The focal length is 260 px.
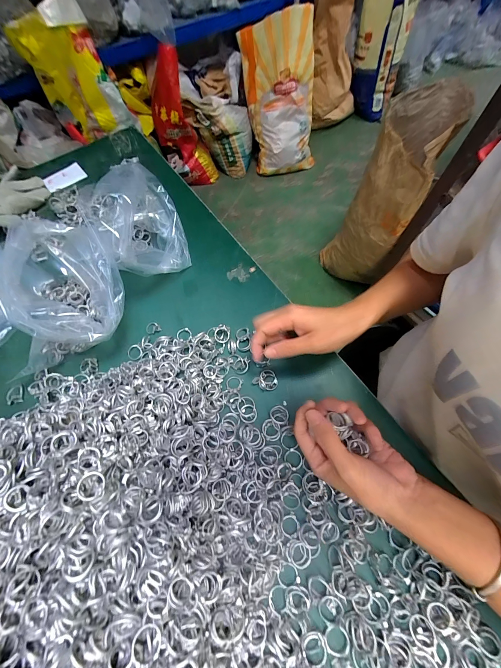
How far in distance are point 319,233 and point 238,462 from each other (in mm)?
1378

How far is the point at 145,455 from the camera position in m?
0.273

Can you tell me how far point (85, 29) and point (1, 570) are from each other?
1.573 metres

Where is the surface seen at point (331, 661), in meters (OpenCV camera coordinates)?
(0.072, 0.292, 0.236)

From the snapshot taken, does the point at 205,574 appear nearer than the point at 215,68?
Yes

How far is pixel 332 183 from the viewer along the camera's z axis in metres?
1.605

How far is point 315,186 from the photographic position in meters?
1.593

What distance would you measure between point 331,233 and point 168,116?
99.3 cm

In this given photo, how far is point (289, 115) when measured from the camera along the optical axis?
1.431 meters

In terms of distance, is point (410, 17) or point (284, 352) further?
point (410, 17)

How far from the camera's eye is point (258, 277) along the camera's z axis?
41.2cm

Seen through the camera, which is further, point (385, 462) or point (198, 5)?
point (198, 5)

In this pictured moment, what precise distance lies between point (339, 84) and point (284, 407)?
215.0 cm

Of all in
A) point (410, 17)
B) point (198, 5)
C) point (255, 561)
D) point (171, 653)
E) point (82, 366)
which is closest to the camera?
point (171, 653)

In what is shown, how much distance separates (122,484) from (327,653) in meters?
0.240

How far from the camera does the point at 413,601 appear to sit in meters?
0.248

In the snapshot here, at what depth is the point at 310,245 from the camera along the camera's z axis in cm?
140.0

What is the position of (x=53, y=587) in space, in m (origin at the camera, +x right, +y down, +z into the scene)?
(-0.150, 0.193, 0.202)

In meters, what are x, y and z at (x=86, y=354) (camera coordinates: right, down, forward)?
(-0.228, 0.028, 0.368)

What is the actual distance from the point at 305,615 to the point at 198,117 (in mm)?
1854

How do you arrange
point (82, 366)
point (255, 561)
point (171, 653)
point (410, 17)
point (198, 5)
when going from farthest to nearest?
point (410, 17) → point (198, 5) → point (82, 366) → point (255, 561) → point (171, 653)

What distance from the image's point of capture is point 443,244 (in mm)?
266

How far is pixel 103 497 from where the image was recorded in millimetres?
226
